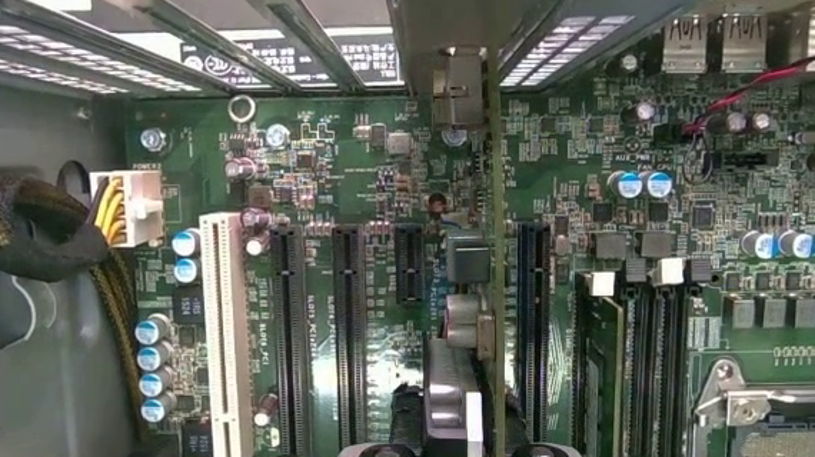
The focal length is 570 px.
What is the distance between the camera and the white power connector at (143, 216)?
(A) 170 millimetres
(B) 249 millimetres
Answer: (A) 170 millimetres
